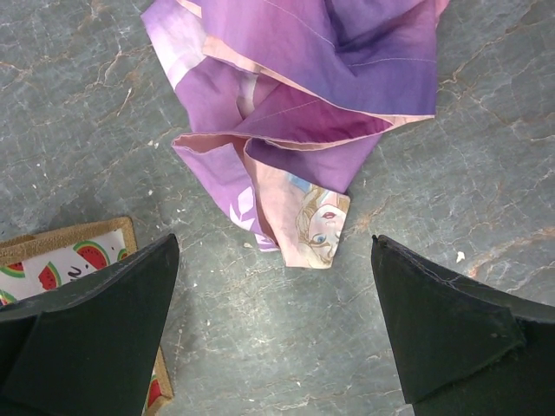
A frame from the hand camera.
Estimate the true distance between the surface at (x=314, y=193) and the surface at (x=490, y=346). (Unit: meters) A rough figure will do. 0.25
In this photo, does the surface at (x=493, y=55) lie less than 0.5 m from the point the shot was taken from? (Y/N) Y
depth from camera for the surface at (x=490, y=346)
(Unit: meters) A rough figure will do. 0.07
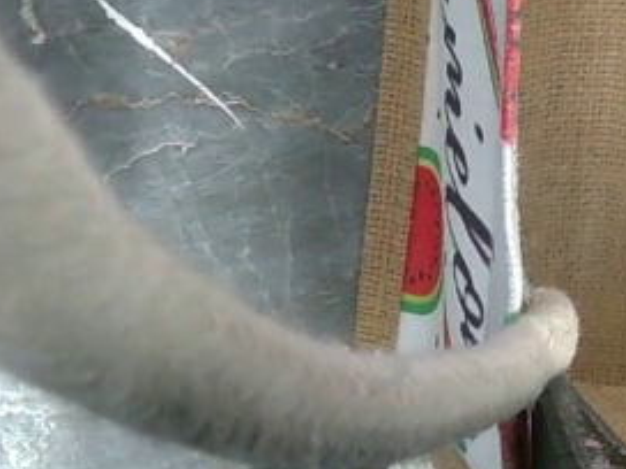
Estimate the true distance between the surface at (x=551, y=444) and the surface at (x=567, y=113). (Unit: meters) A rough figure will do. 0.17
In this photo, does the surface at (x=567, y=113) lie less than 0.2 m from the point the shot was taken from? (Y/N) N
depth from camera for the surface at (x=528, y=428)
(Unit: meters) A rough figure will do. 0.12
